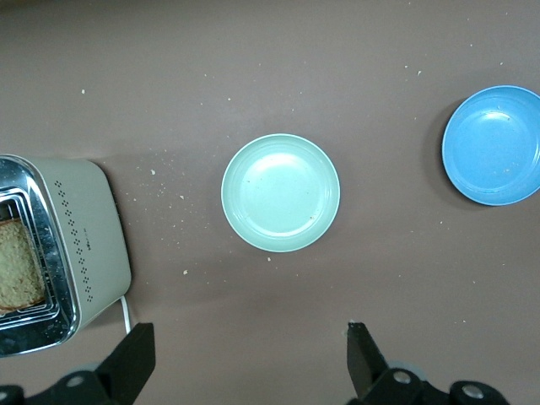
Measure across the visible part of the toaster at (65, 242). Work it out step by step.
Physical size ≈ 24.9 cm
Edges: (65, 159), (65, 341)
Apparent size = 341 − 159 = 182 px
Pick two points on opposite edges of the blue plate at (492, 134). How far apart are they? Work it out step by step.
Physical size ≈ 19.4 cm
Edges: (491, 88), (491, 204)
Apparent size = 204 − 88 = 116 px
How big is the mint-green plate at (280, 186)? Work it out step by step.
Physical size ≈ 19.9 cm
Edges: (238, 234), (322, 151)
Apparent size = √((322 − 238)² + (234 − 151)²) = 118 px
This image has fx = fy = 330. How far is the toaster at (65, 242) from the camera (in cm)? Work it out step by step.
Distance from the camera = focal length × physical size / apparent size = 330 × 24.9 / 182 = 45.1 cm
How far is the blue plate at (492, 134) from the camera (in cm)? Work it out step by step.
Distance from the camera = focal length × physical size / apparent size = 330 × 19.4 / 116 = 55.2 cm
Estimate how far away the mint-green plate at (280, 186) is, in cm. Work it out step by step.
Distance from the camera = focal length × physical size / apparent size = 330 × 19.9 / 118 = 55.7 cm
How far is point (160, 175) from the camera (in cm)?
56.7
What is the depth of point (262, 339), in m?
0.601
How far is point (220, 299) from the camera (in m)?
0.592
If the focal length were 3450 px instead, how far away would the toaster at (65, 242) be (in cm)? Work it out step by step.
Distance from the camera = focal length × physical size / apparent size = 3450 × 24.9 / 182 = 472.0 cm
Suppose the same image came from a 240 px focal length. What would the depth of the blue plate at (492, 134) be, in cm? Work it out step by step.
Distance from the camera = focal length × physical size / apparent size = 240 × 19.4 / 116 = 40.1 cm
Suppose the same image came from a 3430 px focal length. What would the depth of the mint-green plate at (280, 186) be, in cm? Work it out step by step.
Distance from the camera = focal length × physical size / apparent size = 3430 × 19.9 / 118 = 578.4 cm
